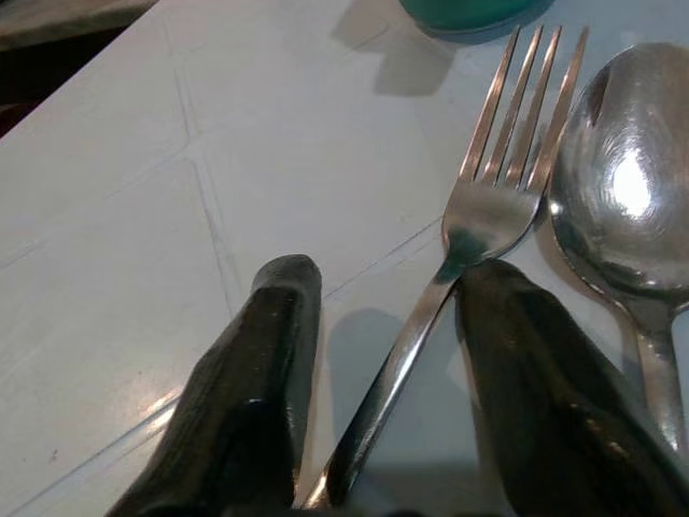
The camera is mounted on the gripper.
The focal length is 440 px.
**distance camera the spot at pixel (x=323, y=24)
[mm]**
232

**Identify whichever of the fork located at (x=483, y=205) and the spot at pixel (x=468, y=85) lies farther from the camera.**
spot at pixel (x=468, y=85)

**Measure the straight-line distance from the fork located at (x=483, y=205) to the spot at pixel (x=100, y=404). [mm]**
120

